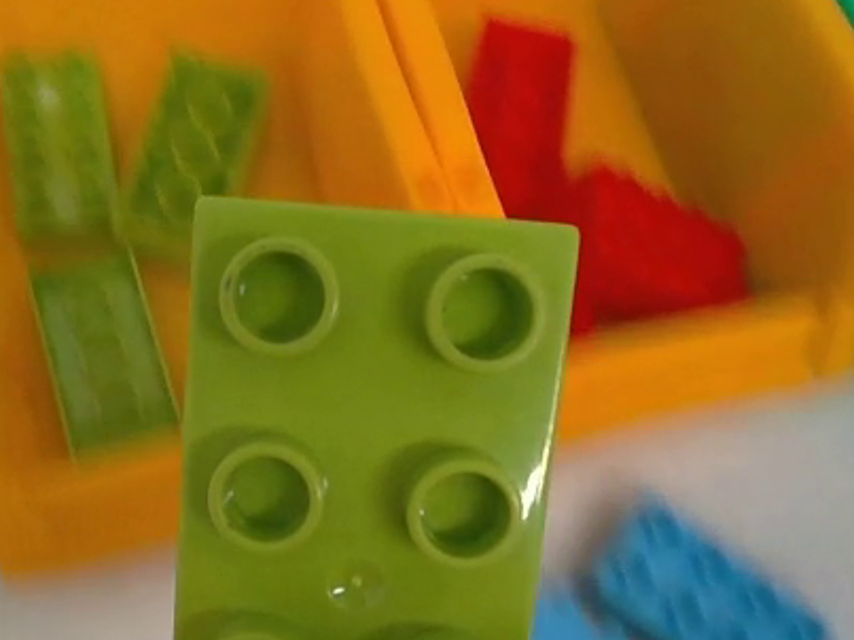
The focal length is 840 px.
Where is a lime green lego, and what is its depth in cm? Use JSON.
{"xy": [376, 350], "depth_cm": 6.6}
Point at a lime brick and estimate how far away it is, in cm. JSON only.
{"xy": [56, 128], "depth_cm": 25.6}
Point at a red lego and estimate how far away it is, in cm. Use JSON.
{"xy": [660, 259], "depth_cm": 24.1}
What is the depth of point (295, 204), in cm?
6.5
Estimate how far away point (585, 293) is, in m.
0.241
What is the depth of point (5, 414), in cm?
19.9
